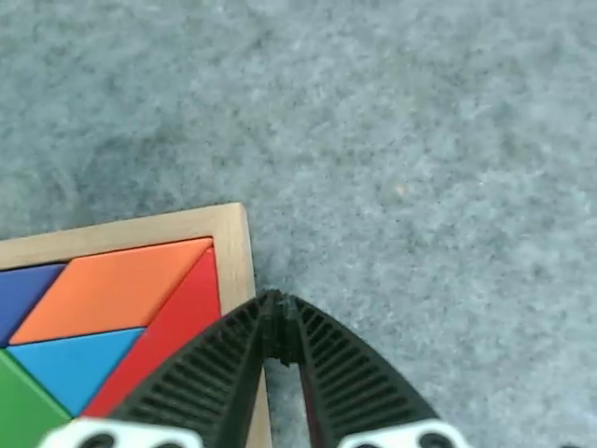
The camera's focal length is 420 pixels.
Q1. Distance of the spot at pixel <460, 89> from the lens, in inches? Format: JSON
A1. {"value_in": 5}

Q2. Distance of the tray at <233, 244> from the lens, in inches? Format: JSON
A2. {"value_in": 5}

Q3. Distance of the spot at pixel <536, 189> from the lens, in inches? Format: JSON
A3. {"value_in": 5}

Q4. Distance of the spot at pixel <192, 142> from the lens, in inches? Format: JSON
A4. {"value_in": 6}

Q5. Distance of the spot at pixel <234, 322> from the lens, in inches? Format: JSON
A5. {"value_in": 4}

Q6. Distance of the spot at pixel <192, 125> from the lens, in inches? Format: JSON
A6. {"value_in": 6}

